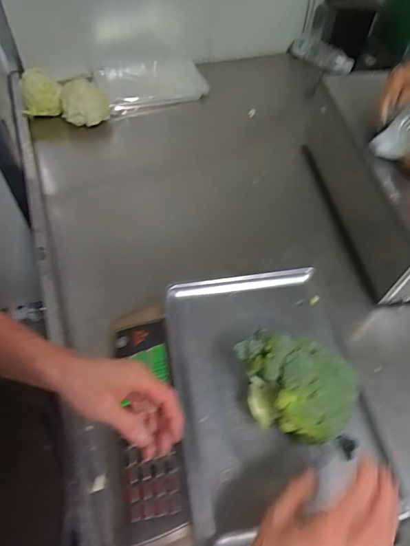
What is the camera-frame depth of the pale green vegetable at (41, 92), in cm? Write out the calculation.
Edges: (39, 68), (39, 117)
Actual size across the view ≈ 13.2 cm
Size in pixels = 117 - 68 = 49 px
Focal length ≈ 380 px
Distance from the camera = focal length × actual size / size in pixels = 380 × 13.2 / 49 = 102.4 cm
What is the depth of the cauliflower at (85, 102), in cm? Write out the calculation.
Edges: (61, 103), (108, 103)
Actual size across the view ≈ 12.4 cm
Size in pixels = 108 - 61 = 47 px
Distance from the camera = focal length × actual size / size in pixels = 380 × 12.4 / 47 = 100.3 cm
